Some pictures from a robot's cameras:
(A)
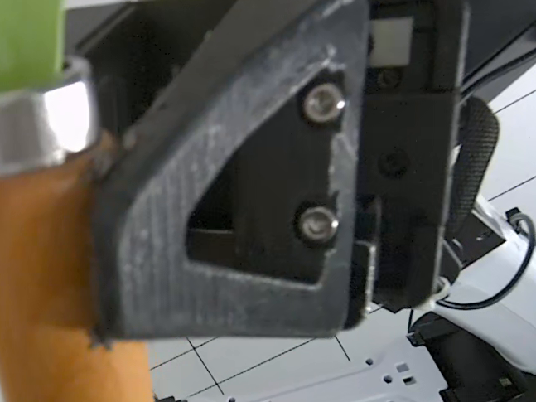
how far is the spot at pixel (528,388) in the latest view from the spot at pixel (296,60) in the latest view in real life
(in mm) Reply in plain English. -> The 3D distance between the spot at pixel (296,60) in the latest view and the spot at pixel (528,388) in the latest view comes to 437 mm.
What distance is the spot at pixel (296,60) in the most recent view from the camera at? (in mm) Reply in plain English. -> The camera depth at the spot at pixel (296,60) in the most recent view is 94 mm.
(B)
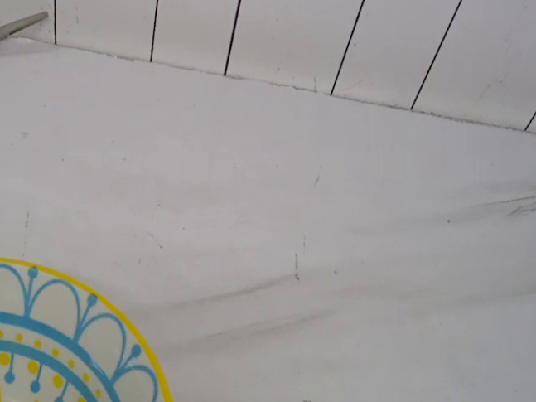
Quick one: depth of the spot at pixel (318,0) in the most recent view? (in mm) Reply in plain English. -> The spot at pixel (318,0) in the most recent view has a depth from the camera of 407 mm.
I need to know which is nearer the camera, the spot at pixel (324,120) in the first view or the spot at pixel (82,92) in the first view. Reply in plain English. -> The spot at pixel (324,120) in the first view and the spot at pixel (82,92) in the first view differ in depth, and the closer of them is the spot at pixel (82,92) in the first view.
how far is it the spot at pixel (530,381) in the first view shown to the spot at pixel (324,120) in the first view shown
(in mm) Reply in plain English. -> The distance of the spot at pixel (530,381) in the first view shown from the spot at pixel (324,120) in the first view shown is about 423 mm.
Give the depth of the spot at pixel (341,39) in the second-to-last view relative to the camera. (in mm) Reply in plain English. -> The spot at pixel (341,39) in the second-to-last view has a depth from the camera of 102 mm.
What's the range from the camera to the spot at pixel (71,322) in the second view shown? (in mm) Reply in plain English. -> Judging by eye, the spot at pixel (71,322) in the second view shown is 180 mm from the camera.
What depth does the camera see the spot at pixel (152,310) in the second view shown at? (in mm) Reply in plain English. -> The camera sees the spot at pixel (152,310) in the second view shown at a depth of 232 mm.
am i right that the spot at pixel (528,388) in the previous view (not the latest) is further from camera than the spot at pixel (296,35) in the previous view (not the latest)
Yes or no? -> Yes.
